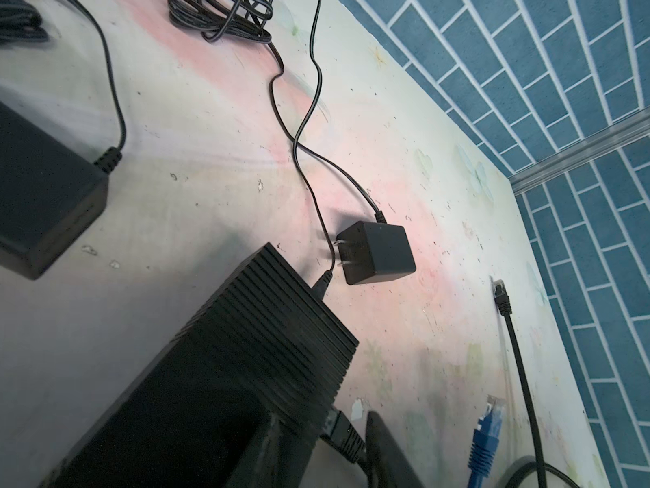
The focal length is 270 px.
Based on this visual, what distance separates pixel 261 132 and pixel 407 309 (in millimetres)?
165

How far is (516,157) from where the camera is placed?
63.2cm

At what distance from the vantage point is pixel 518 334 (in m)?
0.368

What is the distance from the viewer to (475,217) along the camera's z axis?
41.1cm

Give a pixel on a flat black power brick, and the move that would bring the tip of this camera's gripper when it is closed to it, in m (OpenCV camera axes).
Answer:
(3, 169), offset (-0.087, -0.078, -0.013)

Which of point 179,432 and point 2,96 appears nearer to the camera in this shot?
point 179,432

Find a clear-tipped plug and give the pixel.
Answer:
(503,296)

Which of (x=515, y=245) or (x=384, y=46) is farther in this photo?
(x=515, y=245)

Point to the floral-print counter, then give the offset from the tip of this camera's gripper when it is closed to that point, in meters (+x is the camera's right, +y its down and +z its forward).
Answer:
(192, 126), offset (-0.069, -0.117, 0.062)

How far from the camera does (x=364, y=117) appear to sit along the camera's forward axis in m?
0.286

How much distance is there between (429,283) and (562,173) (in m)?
0.602

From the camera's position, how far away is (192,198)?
13.7cm

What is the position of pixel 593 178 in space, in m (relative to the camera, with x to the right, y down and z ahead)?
(0.559, -0.125, 0.594)

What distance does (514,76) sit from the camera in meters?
0.470

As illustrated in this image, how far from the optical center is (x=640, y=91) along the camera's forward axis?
0.505 m

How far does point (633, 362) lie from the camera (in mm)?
472

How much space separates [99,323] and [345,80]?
28.0cm

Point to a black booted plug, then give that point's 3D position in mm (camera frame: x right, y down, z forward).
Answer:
[343, 435], at (9, 87, 126)

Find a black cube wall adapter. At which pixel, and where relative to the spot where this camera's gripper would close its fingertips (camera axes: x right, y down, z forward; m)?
(378,253), offset (0.037, -0.051, 0.087)

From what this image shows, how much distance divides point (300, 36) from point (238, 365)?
10.50 inches

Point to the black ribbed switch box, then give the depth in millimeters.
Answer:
(277,338), 111 millimeters

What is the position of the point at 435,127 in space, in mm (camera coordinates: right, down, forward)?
(163, -158, 423)

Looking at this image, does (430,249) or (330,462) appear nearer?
(330,462)
